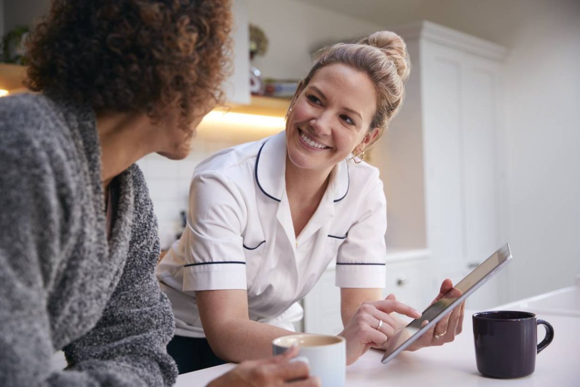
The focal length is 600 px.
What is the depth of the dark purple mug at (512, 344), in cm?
94.3
